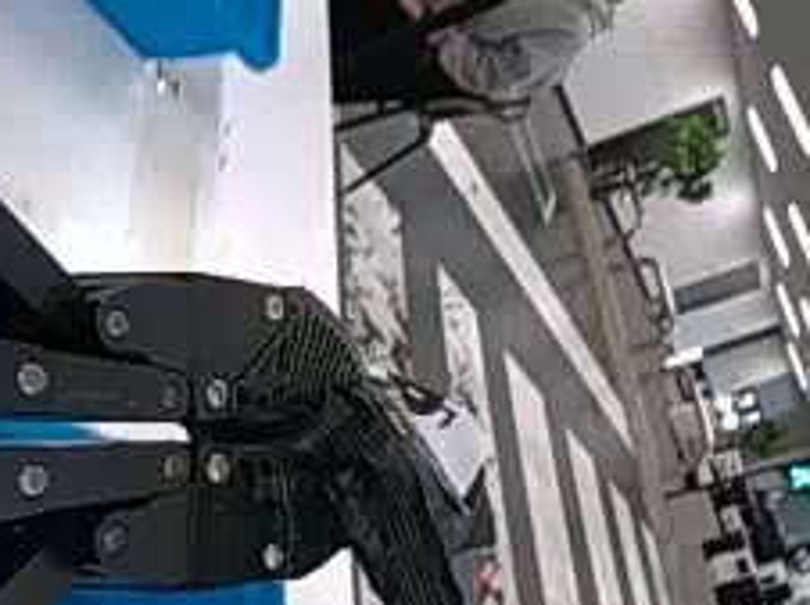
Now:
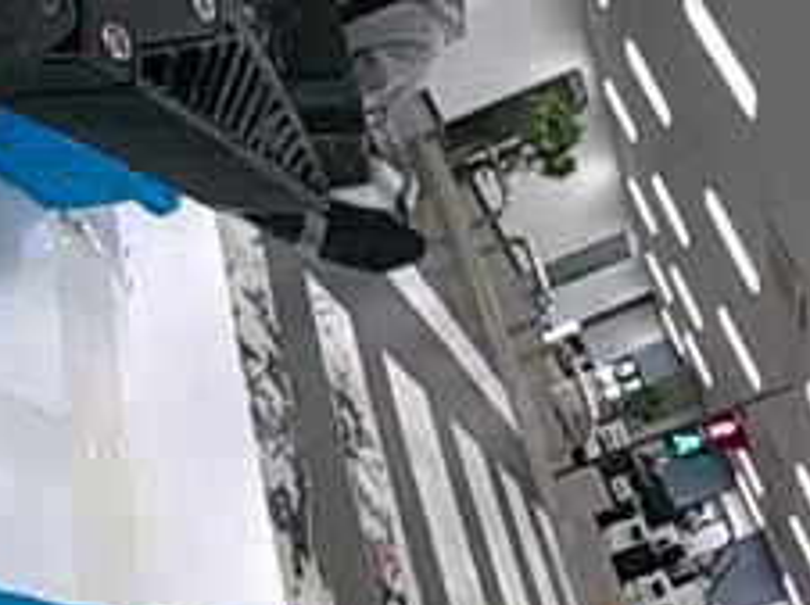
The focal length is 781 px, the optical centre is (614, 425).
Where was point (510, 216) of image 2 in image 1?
[642, 237]
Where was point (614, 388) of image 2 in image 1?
[732, 419]
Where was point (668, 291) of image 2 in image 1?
[796, 324]
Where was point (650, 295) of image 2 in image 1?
[777, 327]
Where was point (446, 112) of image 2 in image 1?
[588, 133]
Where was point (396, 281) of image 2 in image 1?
[525, 287]
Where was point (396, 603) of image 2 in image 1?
[492, 598]
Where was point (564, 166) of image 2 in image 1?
[700, 191]
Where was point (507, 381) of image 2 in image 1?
[625, 399]
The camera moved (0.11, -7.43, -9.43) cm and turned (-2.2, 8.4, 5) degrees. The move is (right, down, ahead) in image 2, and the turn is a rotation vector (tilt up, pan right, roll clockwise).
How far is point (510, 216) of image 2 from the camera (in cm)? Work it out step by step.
In image 1: (642, 237)
Lens distortion: small
Corrected for the turn = (642, 237) rotated by (2.2, -8.4, -5) degrees = (509, 207)
Disparity in y = 207 - 216 = -9 px, too small to triangulate
Estimated depth ≈ 881.4 cm
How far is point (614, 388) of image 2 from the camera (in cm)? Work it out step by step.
In image 1: (732, 419)
Lens distortion: small
Corrected for the turn = (732, 419) rotated by (2.2, -8.4, -5) degrees = (615, 384)
Disparity in y = 384 - 388 = -4 px, too small to triangulate
Estimated depth ≈ 894.4 cm
